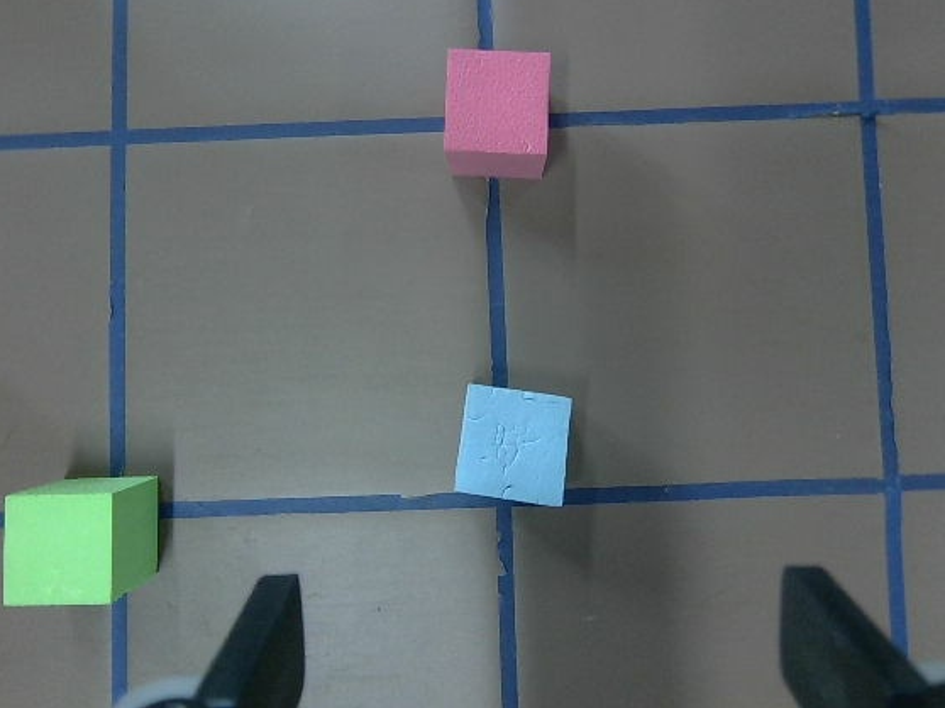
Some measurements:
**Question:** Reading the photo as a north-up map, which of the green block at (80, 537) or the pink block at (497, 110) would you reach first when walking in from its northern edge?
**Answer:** The pink block.

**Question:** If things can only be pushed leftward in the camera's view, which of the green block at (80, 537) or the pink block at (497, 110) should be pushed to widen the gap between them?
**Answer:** The green block.

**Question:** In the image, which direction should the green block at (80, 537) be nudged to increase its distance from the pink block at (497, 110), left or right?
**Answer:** Left.

